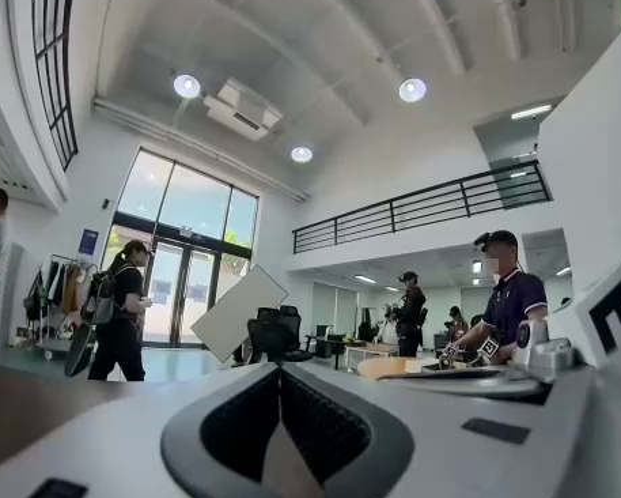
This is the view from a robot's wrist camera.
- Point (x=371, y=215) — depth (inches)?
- It's roughly 192.3in from the lens.
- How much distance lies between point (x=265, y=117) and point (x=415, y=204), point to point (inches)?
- Estimated: 151.4in.
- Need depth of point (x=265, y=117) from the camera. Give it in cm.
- About 427.1cm.
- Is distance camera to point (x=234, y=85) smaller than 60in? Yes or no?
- No
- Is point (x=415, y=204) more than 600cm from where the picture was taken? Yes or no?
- No
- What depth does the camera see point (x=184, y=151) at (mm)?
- 4279mm.
